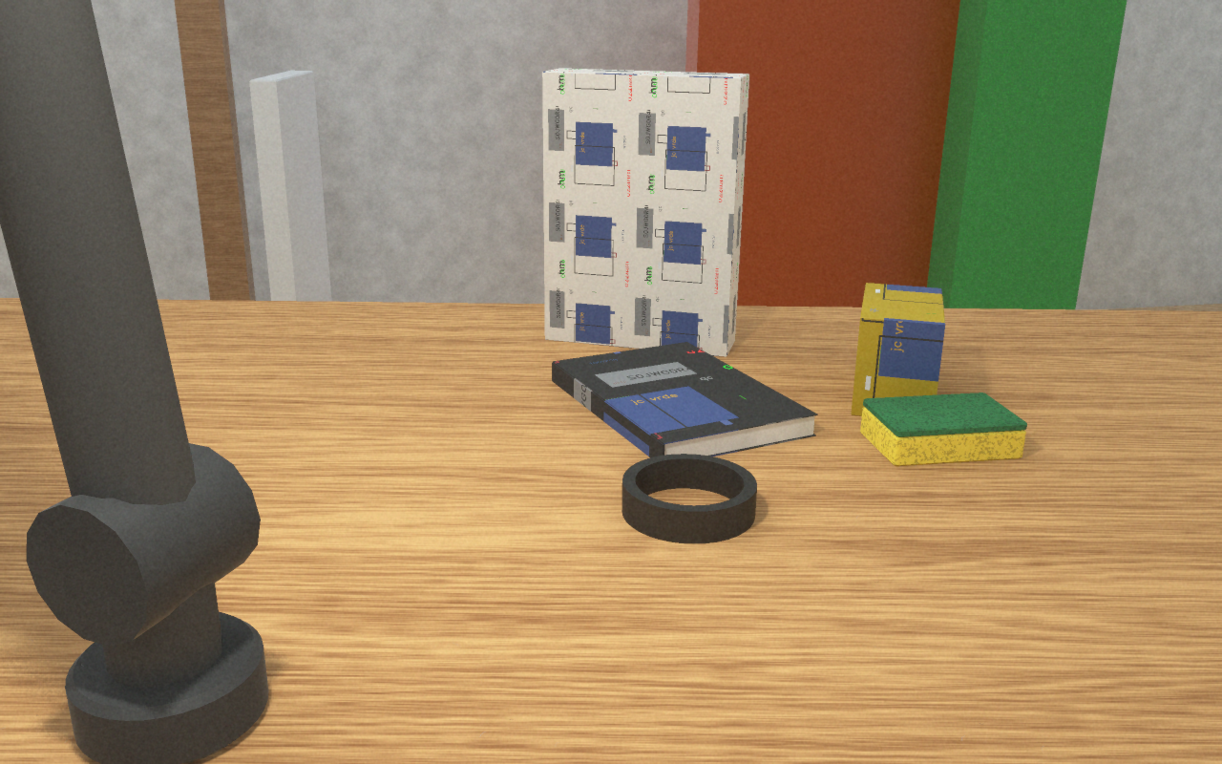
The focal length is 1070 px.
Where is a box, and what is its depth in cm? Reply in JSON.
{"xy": [642, 206], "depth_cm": 104.7}
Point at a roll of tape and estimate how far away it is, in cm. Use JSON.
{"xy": [688, 518], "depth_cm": 70.2}
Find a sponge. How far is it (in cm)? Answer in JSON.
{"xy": [942, 429], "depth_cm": 82.4}
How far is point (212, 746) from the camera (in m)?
0.502
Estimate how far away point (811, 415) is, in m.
0.877
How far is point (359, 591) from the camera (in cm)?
64.7
